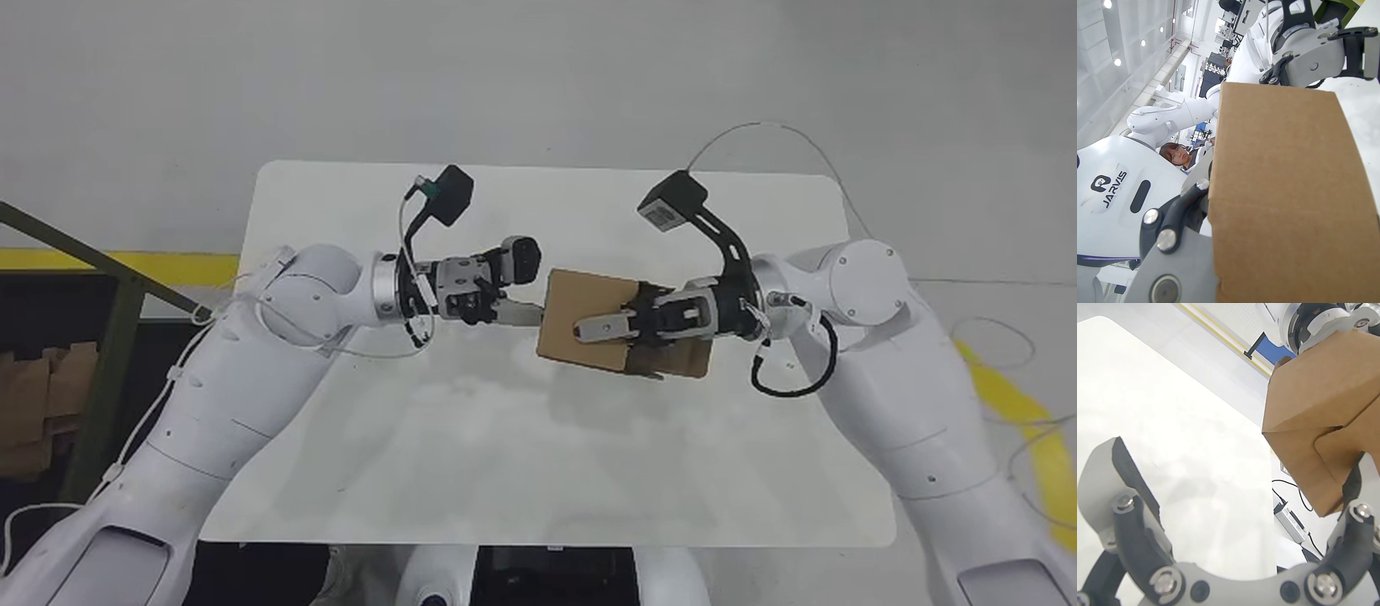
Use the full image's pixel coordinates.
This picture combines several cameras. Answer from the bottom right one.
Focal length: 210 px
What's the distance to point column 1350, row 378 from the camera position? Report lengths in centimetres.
9.4 cm
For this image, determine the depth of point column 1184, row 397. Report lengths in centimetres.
55.8 cm
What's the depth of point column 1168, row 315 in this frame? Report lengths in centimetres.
219.8 cm
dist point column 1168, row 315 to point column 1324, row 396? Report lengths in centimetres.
264.8 cm
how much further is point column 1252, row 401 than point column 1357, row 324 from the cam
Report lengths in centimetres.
203.8 cm
